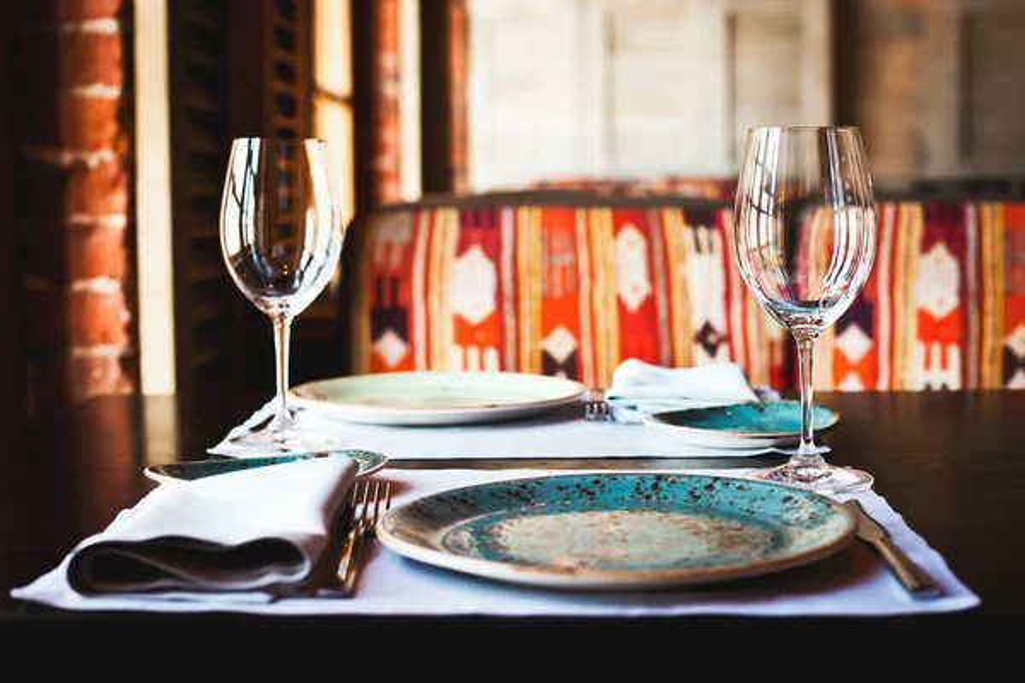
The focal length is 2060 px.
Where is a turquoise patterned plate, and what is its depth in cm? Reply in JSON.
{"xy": [617, 528], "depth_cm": 116.1}
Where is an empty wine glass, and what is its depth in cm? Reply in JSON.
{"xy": [805, 256], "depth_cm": 131.4}
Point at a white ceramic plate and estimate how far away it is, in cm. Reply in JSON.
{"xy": [438, 395], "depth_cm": 184.4}
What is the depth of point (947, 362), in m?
2.531
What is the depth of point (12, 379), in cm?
241.9
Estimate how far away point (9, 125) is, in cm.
242.2
